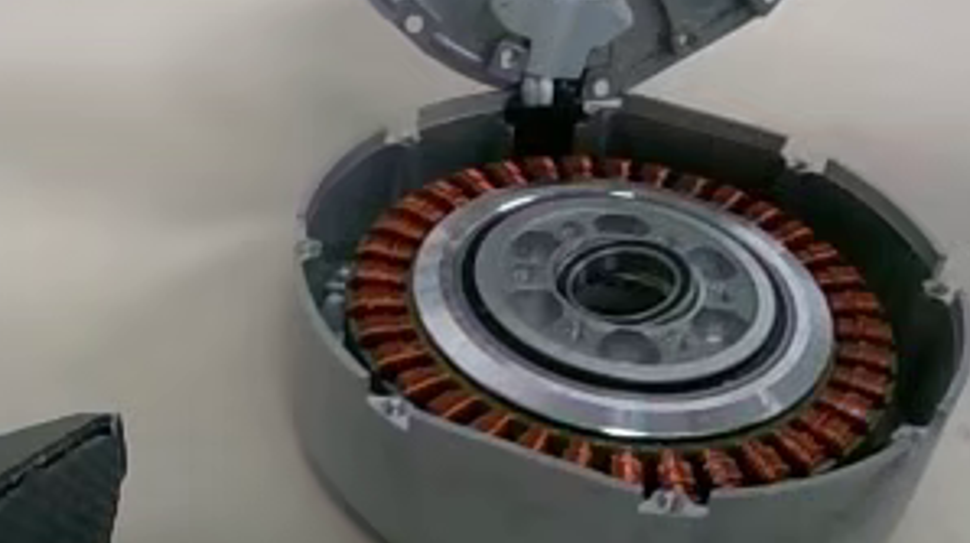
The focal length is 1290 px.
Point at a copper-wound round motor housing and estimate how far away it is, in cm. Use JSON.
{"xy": [590, 515], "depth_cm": 15.1}
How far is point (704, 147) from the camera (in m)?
0.207
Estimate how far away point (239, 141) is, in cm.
24.5
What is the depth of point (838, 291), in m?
0.186
